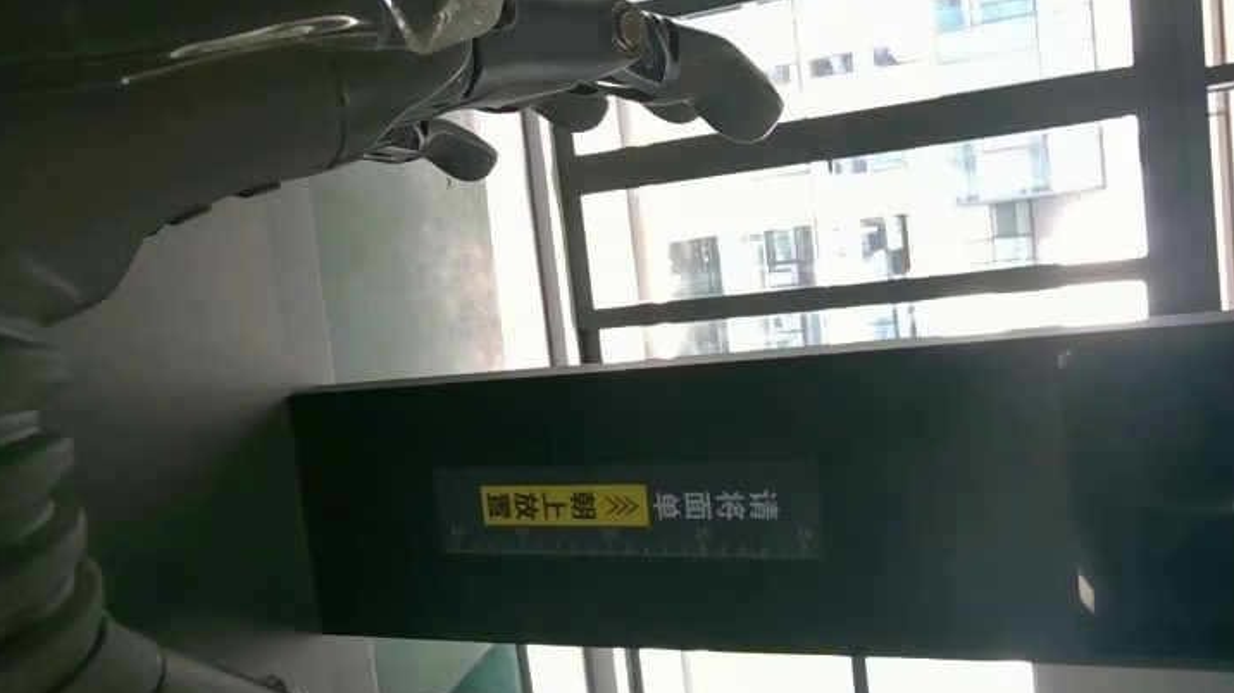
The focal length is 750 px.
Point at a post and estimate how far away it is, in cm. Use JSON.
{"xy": [629, 509], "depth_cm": 34.2}
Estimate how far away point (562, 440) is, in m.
0.352
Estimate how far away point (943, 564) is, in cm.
30.0
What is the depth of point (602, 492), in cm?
34.6
